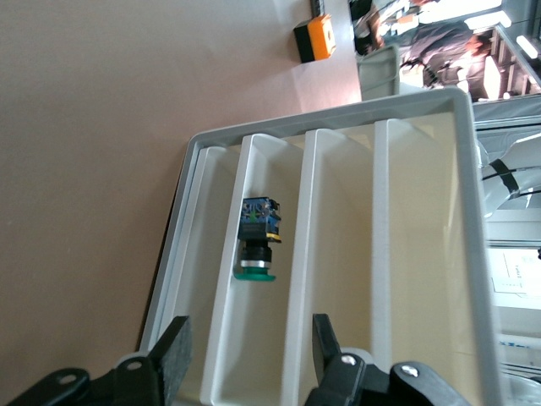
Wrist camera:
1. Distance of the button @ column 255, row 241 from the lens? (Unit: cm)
30.7 cm
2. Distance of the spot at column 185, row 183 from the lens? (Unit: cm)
36.1 cm
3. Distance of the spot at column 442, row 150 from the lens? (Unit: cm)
28.9 cm
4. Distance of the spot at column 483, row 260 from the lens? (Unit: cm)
21.8 cm
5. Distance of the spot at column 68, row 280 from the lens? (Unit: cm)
25.2 cm
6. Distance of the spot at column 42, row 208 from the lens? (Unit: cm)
23.8 cm
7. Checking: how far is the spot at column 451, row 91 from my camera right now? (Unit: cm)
27.4 cm
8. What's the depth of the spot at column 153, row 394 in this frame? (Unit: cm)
9.1 cm
